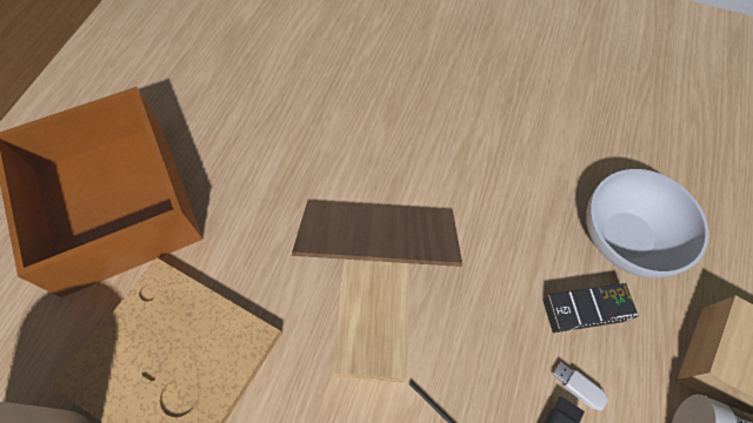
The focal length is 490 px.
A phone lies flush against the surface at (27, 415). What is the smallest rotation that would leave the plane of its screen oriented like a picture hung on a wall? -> 1 degree.
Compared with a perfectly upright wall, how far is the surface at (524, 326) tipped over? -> 90 degrees.
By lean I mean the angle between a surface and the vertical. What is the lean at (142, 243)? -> 0 degrees.
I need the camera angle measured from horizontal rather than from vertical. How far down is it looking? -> 65 degrees.
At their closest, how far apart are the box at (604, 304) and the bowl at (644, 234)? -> 9 mm.
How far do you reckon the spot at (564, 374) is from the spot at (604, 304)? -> 67 mm.
